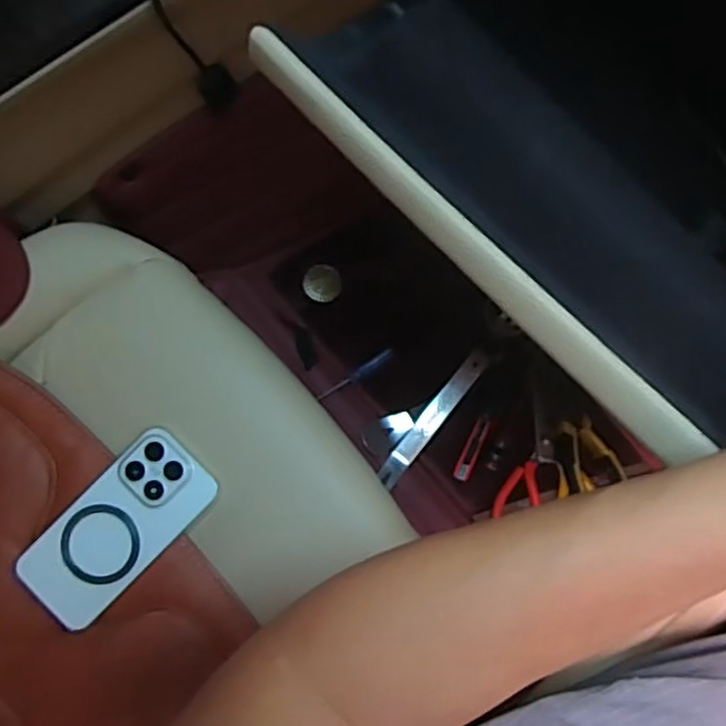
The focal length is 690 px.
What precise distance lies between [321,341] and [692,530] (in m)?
0.527

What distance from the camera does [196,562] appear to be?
1.632 ft

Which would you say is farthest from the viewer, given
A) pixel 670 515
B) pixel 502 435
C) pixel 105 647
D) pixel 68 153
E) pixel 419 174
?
pixel 502 435

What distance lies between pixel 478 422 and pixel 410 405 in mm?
73

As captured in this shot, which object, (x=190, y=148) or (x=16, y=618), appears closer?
(x=16, y=618)

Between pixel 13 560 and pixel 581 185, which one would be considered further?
pixel 13 560

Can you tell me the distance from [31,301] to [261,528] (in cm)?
24.9

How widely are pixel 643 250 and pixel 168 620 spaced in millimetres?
401

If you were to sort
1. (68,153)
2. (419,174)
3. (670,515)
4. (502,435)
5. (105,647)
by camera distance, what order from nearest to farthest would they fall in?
(670,515), (419,174), (105,647), (68,153), (502,435)

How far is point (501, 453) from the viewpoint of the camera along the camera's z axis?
2.280ft

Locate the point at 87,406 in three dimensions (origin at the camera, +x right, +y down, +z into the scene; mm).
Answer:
(-209, 36, 519)

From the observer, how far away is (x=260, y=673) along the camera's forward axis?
0.265 meters

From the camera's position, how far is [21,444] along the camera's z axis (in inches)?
20.43

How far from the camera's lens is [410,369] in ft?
2.375

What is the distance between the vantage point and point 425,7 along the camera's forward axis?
36.0cm

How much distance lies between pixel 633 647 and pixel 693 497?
43.7 cm

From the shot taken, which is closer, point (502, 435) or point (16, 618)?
point (16, 618)

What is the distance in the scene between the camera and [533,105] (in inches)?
13.55

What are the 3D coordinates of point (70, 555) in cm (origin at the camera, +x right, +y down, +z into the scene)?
(-21.5, 14.4, 48.9)

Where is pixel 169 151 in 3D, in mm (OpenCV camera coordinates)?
(-160, -170, 594)

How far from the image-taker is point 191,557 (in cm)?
49.7

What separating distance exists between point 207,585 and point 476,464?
12.32 inches

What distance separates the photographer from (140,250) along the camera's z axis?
0.540 metres
